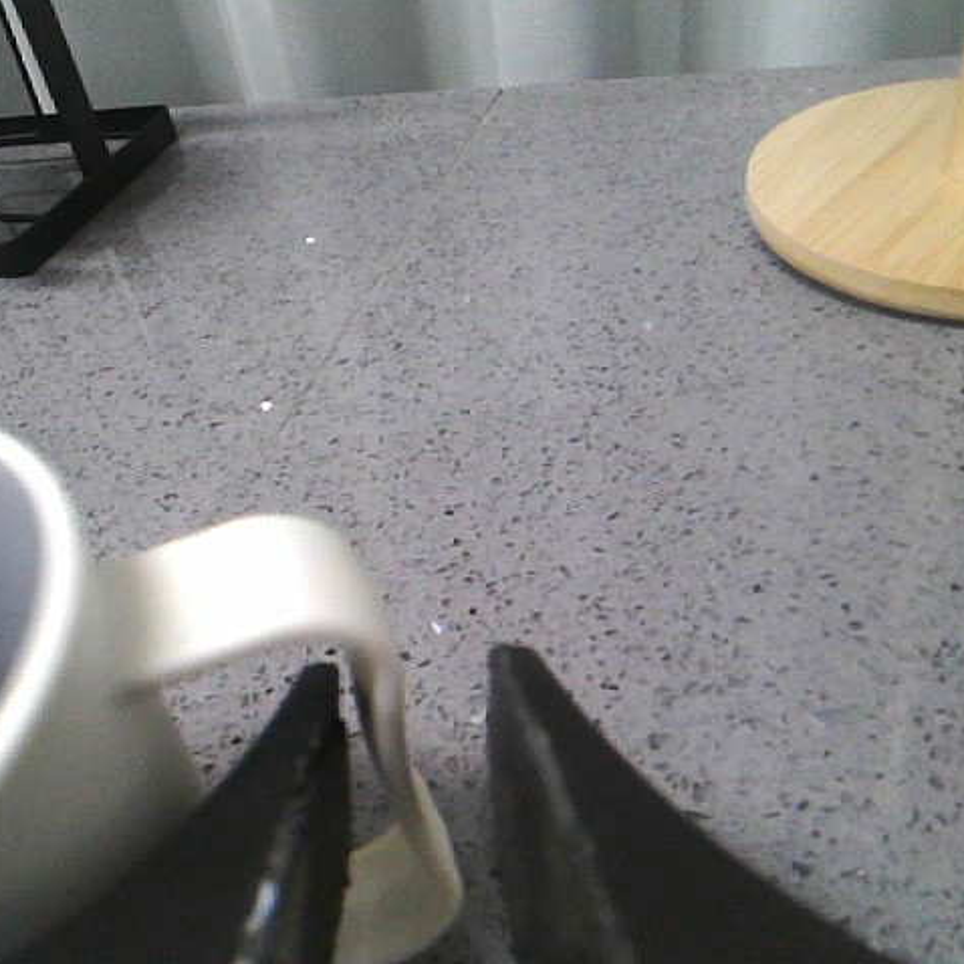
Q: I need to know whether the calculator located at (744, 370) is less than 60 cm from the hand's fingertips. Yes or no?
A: I'd need a view that shows the calculator, and this one doesn't.
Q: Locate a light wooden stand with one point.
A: (918, 188)
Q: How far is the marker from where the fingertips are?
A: I can't see the marker here.
